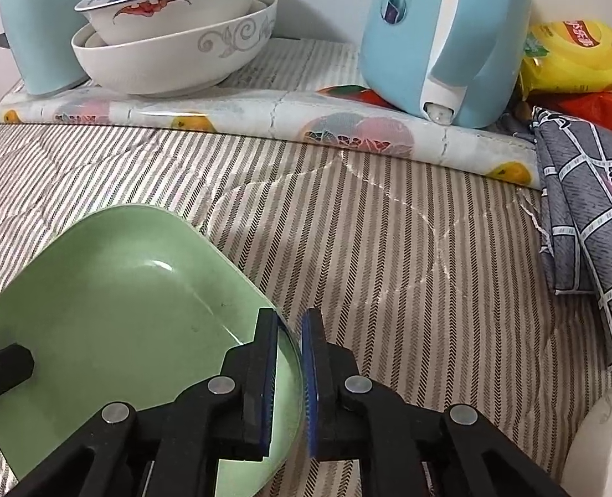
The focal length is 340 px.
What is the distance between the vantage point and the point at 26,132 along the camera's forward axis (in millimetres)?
258

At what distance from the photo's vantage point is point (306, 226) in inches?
8.24

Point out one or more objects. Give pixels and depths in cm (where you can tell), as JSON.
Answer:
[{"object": "fruit-printed vinyl sheet", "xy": [261, 120], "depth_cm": 22.9}, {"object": "grey-and-white striped quilted cover", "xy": [394, 242], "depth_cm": 20.6}, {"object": "blue kettle", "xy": [454, 9]}]

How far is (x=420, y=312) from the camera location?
0.183m

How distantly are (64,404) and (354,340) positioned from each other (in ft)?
0.505

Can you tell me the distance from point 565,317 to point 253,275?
0.210 m

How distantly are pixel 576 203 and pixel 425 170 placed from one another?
11.5cm

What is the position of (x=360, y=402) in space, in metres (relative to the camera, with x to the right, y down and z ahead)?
(0.012, 0.034, 0.070)

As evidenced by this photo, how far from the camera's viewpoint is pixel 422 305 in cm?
18.5

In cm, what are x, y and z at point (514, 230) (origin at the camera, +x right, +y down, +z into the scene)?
(15.1, -1.1, 21.3)

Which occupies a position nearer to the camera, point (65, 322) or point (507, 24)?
point (65, 322)

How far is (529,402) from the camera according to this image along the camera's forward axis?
15.4 centimetres

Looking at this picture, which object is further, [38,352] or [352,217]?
[352,217]

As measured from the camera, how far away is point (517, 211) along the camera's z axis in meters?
0.222

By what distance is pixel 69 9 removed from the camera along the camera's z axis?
8.91 inches

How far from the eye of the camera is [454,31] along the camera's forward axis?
14.6 cm

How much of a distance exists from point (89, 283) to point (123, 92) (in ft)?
0.567

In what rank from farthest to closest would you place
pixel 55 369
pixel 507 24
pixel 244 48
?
pixel 244 48
pixel 507 24
pixel 55 369
